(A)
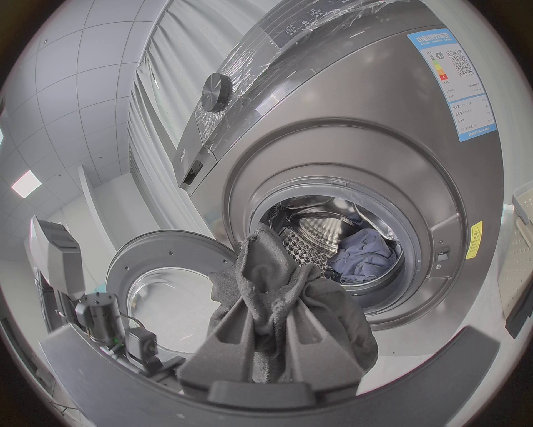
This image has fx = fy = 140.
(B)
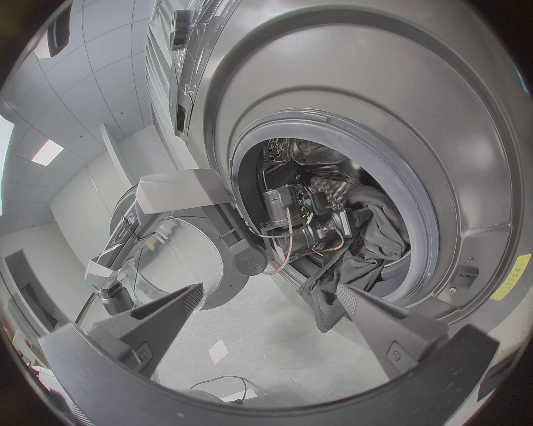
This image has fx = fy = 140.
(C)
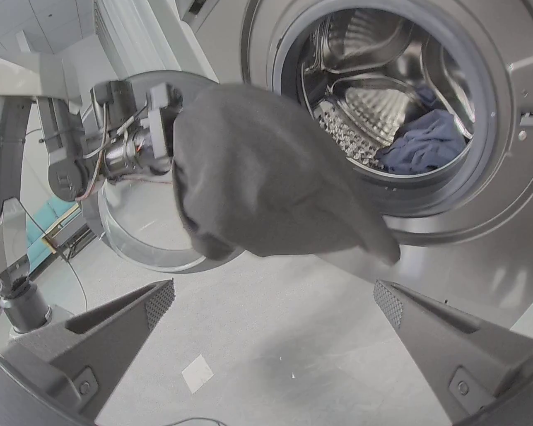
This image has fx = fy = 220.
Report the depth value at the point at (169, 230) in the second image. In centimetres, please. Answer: Approx. 32.5 cm.
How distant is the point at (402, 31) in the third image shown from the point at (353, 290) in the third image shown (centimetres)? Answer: Approx. 64.2 cm.
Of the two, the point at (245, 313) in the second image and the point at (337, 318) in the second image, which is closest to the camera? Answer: The point at (337, 318) in the second image.
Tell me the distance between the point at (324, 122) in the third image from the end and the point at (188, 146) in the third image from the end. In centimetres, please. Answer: Approx. 26.9 cm.
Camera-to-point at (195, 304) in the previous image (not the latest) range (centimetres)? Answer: Approx. 8.2 cm.
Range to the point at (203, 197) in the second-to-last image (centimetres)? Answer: Approx. 19.3 cm.
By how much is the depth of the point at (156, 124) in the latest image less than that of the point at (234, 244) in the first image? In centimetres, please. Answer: 20.2 cm.
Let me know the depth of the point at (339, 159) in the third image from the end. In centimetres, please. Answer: Approx. 14.8 cm.
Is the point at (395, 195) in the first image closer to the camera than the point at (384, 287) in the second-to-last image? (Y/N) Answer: Y.
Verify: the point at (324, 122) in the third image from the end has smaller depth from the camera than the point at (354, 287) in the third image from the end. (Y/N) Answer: Y.
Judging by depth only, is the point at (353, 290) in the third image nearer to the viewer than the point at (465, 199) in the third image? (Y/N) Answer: N.
